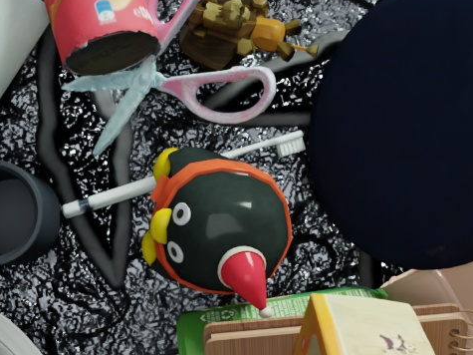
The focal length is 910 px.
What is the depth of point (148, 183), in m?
0.669
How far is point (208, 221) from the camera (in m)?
0.570
